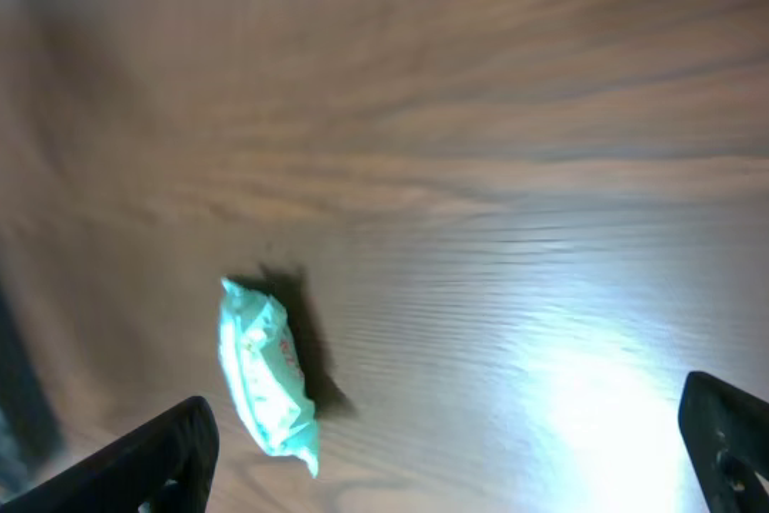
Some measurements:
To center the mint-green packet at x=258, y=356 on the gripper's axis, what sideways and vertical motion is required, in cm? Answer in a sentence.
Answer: The in-plane displacement from the gripper axis to the mint-green packet at x=258, y=356 amounts to 10.5 cm to the left and 9.9 cm down.
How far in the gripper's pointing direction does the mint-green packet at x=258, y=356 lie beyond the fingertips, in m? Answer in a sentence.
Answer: In the gripper's forward direction, the gap from the tips to the mint-green packet at x=258, y=356 measures 0.153 m.
